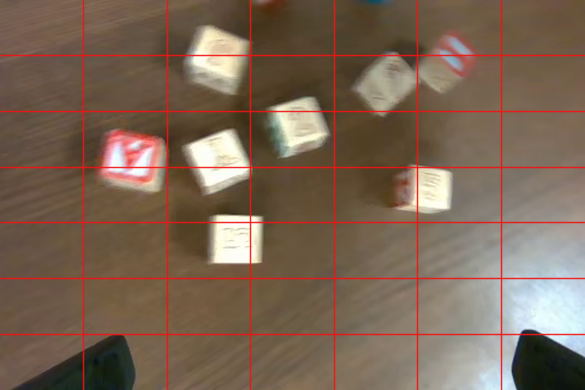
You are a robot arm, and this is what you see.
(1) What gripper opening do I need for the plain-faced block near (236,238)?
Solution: Approx. 0.034 m.
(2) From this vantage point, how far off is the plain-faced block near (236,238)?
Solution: Approx. 0.249 m.
